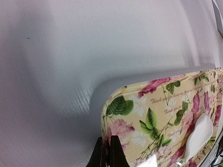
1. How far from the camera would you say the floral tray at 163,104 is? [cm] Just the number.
12.0
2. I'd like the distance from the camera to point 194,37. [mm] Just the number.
154
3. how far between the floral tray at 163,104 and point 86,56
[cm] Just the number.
9.5
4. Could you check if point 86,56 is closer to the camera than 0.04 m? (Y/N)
N.
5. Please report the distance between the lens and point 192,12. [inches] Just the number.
6.2
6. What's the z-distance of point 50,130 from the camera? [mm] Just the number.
80
